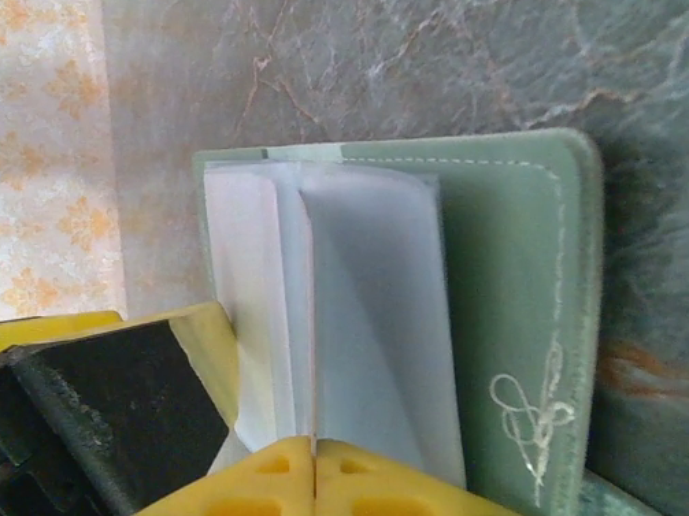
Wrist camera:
Operator: Estimate depth: point [410, 122].
(A) 192 millimeters (B) 390 millimeters (C) 94 millimeters (D) 791 millimeters
Robot: C
Operator: Point [345, 19] and the sage-green card holder at [510, 281]: which one is nearer to the camera?
(A) the sage-green card holder at [510, 281] (B) point [345, 19]
Robot: A
Operator: Need depth of point [648, 29] from the camera.
(A) 99 millimeters (B) 57 millimeters (C) 19 millimeters (D) 33 millimeters
Robot: B
Operator: Let me know the depth of point [107, 511].
(A) 123 millimeters (B) 86 millimeters
Robot: A
Operator: What's the camera depth reading for point [452, 264]?
(A) 124 millimeters (B) 84 millimeters
Robot: B
Operator: For this image, determine the depth of point [369, 60].
(A) 104 millimeters (B) 220 millimeters
Robot: A
